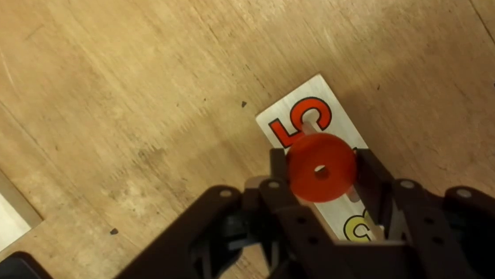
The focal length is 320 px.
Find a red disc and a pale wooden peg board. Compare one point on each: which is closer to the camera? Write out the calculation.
Red disc: pixel (321, 158), depth: about 15.9 cm
Pale wooden peg board: pixel (9, 217), depth: about 23.9 cm
Compare the depths: 15.9 < 23.9
Closer: red disc
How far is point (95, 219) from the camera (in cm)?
25.1
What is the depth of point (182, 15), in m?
0.220
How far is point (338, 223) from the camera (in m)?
0.245
